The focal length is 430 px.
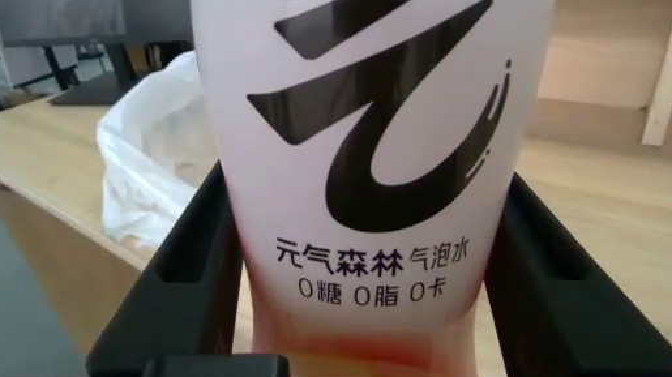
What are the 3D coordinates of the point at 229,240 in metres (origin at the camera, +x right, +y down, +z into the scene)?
(-0.023, 0.011, 0.091)

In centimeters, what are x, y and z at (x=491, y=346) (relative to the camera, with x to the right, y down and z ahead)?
(10.3, 10.5, 29.0)

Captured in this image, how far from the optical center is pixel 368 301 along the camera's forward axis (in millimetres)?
83

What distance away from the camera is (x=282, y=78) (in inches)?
2.46

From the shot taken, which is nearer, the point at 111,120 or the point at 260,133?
the point at 260,133

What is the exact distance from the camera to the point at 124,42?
84.1 cm

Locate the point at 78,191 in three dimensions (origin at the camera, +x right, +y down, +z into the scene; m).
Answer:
(-0.336, 0.003, 0.547)

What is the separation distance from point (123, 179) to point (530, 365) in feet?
1.48

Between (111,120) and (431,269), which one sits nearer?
(431,269)

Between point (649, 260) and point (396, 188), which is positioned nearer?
point (396, 188)

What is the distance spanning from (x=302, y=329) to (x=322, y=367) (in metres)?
0.01

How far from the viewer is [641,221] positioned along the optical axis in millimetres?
376

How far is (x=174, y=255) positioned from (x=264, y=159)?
0.03 meters

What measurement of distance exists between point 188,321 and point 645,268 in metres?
0.37

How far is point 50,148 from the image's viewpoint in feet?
2.21

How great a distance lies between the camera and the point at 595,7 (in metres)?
0.53

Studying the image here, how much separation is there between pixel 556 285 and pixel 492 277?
2.4cm

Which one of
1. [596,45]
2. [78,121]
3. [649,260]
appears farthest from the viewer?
[78,121]

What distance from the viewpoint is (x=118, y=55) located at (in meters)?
0.89

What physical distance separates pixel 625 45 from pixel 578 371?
0.60 metres

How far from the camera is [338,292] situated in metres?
0.08

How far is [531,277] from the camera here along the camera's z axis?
8.1cm

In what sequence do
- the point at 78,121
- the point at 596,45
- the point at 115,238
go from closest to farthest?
the point at 115,238
the point at 596,45
the point at 78,121
